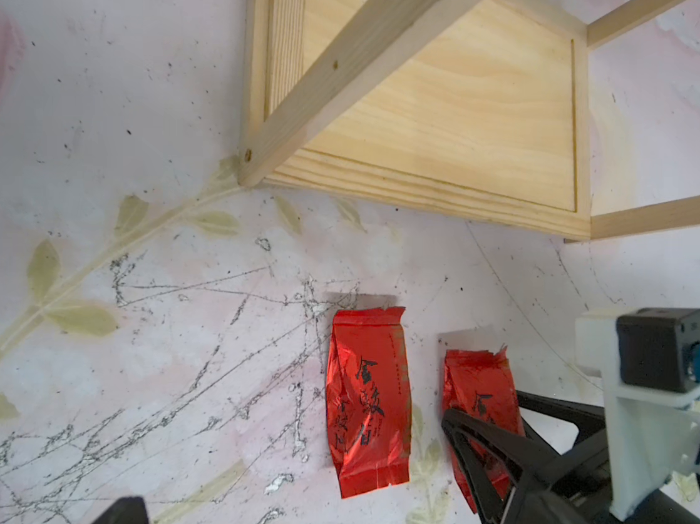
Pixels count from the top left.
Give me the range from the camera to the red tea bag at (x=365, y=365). Roughly 25.2 centimetres.
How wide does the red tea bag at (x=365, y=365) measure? Maybe 5.3 centimetres.
